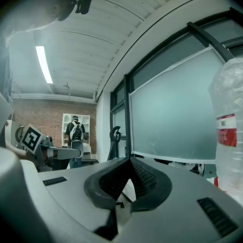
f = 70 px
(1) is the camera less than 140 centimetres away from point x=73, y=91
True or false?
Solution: False
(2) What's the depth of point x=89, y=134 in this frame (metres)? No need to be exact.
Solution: 2.83 metres
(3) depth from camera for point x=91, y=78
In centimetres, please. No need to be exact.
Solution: 209 centimetres
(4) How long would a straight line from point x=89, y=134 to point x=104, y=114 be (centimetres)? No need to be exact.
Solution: 122 centimetres
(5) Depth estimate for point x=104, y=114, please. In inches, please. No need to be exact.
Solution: 89 inches
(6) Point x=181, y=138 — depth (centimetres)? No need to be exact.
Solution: 64 centimetres
